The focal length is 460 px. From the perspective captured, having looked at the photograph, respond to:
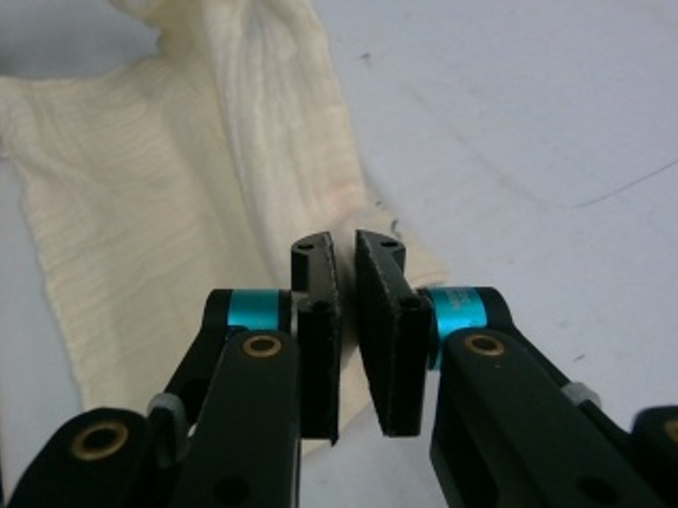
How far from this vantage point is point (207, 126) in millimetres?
276

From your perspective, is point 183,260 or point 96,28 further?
point 96,28

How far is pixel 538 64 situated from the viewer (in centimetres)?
30.0

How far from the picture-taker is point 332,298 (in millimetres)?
80

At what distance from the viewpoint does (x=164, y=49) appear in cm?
31.5

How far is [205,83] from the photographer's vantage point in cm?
29.2

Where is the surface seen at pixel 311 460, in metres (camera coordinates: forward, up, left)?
(0.172, -0.077, 0.011)

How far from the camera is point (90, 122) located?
0.942ft

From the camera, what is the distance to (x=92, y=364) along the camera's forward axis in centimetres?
19.5

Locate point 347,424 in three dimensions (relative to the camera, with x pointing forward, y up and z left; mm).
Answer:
(178, -65, -3)

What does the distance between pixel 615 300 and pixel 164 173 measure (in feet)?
0.764

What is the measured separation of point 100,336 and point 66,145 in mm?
144

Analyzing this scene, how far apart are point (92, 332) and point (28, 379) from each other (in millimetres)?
33

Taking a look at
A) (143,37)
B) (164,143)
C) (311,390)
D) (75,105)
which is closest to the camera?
(311,390)

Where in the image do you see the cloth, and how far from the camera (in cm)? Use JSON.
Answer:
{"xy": [162, 213], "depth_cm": 24.2}

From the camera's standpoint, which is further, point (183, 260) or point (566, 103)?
point (566, 103)

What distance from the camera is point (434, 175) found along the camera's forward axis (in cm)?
25.0

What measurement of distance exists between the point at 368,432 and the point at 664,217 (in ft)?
0.564
